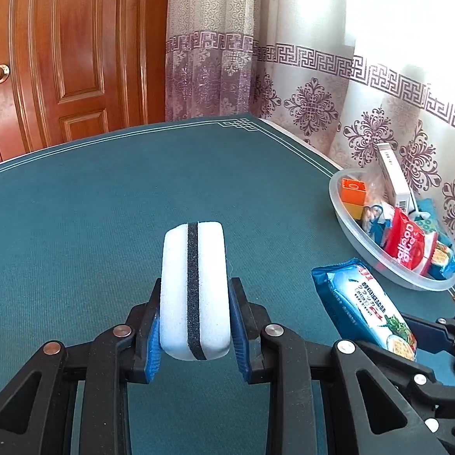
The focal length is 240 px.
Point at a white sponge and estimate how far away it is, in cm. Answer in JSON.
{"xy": [195, 329], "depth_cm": 8.4}
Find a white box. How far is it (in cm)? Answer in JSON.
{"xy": [398, 192], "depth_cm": 19.5}
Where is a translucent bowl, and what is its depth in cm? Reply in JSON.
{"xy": [362, 243], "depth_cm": 19.4}
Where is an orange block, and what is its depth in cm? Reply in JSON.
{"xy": [353, 190], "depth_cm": 23.5}
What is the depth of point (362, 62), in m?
0.258
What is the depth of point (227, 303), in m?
0.092
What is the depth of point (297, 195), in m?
0.301
